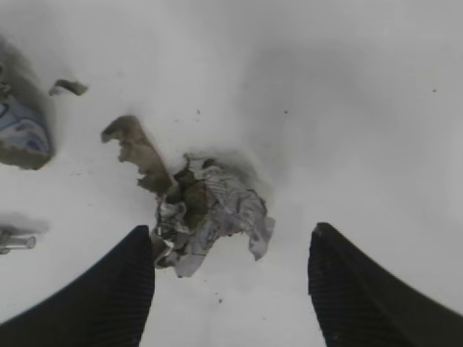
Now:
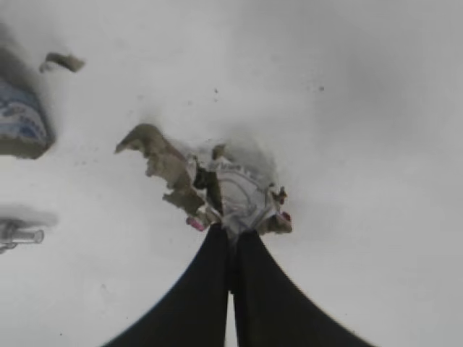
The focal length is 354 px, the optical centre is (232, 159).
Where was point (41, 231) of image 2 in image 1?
[33, 238]
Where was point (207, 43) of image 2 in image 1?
[191, 76]
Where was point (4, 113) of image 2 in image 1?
[16, 128]
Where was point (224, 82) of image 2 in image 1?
[205, 108]
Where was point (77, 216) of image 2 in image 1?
[68, 224]
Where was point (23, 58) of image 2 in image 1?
[35, 83]
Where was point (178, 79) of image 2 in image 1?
[166, 104]
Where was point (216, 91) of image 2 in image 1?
[199, 112]
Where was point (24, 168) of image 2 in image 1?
[24, 179]
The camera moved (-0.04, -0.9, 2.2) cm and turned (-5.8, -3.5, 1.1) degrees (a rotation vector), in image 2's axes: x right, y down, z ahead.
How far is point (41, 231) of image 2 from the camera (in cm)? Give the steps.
Match in image 1: (33, 238)
Lens distortion: small
Corrected for the turn = (33, 238) rotated by (5.8, 3.5, -1.1) degrees = (65, 203)
Parallax in y = 203 − 231 = -28 px
Pixels from centre = 203 − 159 = 44 px
Depth = (focal length × move down − pixels from centre × move ahead) / parallax = (354 × (-0.9) − 44 × 2.2) / (-28) = (-318.6 − 96.8) / (-28) = -415.4 / (-28) = 14.8 cm
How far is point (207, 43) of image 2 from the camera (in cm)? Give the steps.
Match in image 1: (191, 76)
Lens distortion: small
Corrected for the turn = (191, 76) rotated by (5.8, 3.5, -1.1) degrees = (210, 38)
Parallax in y = 38 − 43 = -5 px, too small to triangulate
Depth ≈ 10.9 cm
